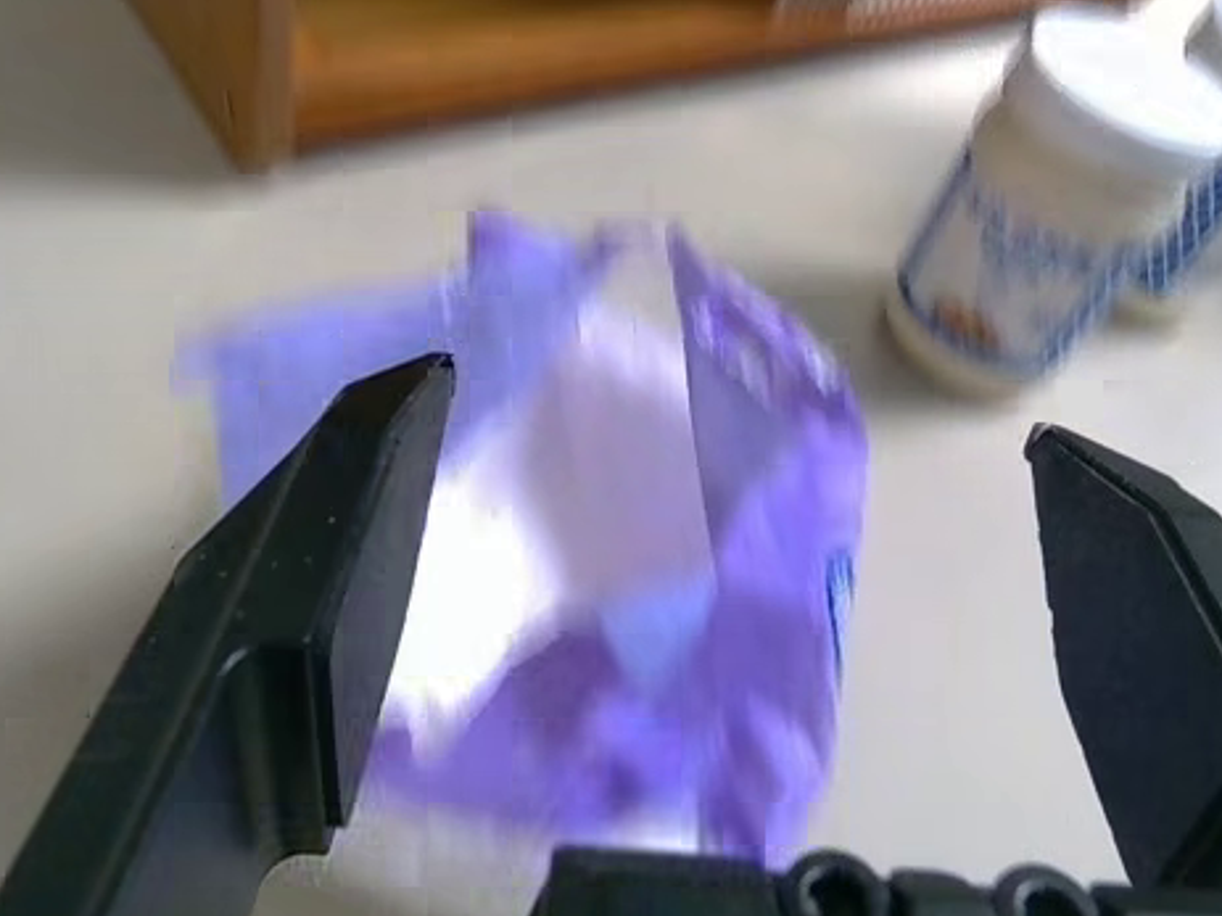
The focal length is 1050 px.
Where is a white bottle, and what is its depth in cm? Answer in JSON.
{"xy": [1093, 141], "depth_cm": 24.3}
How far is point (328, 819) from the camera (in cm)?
7.6
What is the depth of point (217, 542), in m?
0.08
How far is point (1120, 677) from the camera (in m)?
0.09
